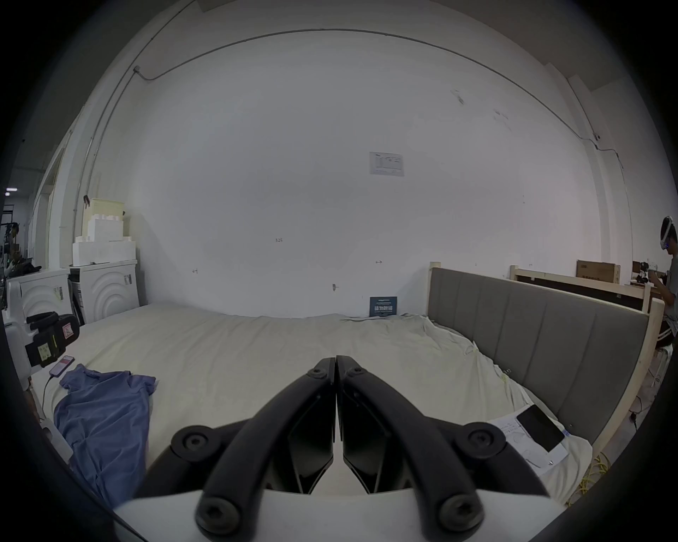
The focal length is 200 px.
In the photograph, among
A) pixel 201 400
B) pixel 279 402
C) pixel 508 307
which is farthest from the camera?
pixel 508 307

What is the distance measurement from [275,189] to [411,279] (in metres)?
1.033

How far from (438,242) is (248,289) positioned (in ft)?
4.196

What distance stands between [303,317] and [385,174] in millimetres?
1050

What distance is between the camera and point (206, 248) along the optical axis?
1.169 m

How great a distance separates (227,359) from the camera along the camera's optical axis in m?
0.612

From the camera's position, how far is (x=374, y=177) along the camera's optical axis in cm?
116.4

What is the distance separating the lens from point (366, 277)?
122.6 centimetres

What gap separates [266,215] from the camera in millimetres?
1165

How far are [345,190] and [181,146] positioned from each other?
1401 mm

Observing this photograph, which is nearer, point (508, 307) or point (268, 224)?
point (508, 307)

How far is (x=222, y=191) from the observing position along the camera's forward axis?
113.2 cm

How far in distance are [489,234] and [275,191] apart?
155.0 centimetres

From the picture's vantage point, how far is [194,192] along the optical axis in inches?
44.10

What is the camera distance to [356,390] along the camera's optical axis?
0.240 ft

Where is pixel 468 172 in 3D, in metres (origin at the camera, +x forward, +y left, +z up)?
(1.176, -0.962, 0.737)

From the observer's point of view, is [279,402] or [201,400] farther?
[201,400]

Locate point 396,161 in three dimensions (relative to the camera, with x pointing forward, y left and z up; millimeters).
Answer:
(1156, -371, 725)

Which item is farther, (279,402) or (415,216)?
(415,216)

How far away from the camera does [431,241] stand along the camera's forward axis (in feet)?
3.997

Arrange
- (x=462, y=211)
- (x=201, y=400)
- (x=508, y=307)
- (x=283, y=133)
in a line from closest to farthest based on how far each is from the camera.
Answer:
(x=201, y=400) → (x=508, y=307) → (x=283, y=133) → (x=462, y=211)

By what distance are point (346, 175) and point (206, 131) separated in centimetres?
116.8

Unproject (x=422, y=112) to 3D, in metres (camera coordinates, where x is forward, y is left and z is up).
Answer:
(1.114, -0.621, 1.194)
